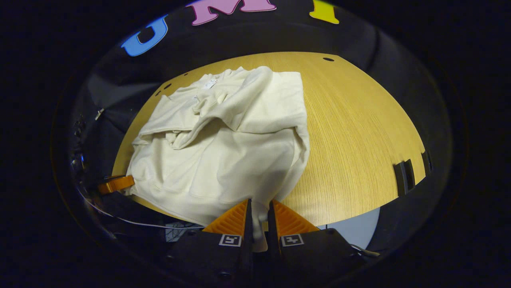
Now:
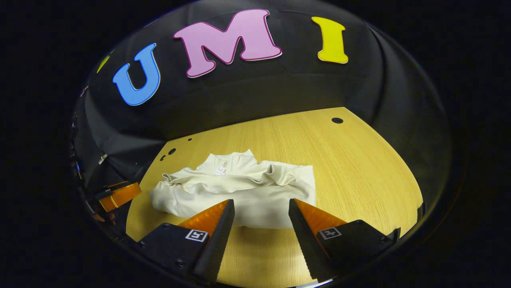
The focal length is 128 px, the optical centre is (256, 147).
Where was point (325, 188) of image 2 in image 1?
[311, 92]
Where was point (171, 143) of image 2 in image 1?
[167, 82]
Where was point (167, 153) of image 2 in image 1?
[163, 89]
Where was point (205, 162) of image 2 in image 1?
[199, 80]
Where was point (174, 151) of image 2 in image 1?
[170, 85]
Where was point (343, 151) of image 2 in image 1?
[330, 76]
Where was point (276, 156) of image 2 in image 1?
hidden
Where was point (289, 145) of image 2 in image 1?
[279, 67]
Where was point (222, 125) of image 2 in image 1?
[218, 60]
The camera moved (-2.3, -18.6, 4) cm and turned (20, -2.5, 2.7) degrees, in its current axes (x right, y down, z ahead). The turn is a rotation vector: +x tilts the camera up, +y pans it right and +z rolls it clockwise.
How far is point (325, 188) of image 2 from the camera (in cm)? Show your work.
Same point in image 1: (311, 92)
Lens distortion: too large to triangulate
Depth by eye ≈ 28.0 cm
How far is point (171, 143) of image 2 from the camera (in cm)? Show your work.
Same point in image 1: (167, 82)
Lens distortion: too large to triangulate
Depth by eye ≈ 70.0 cm
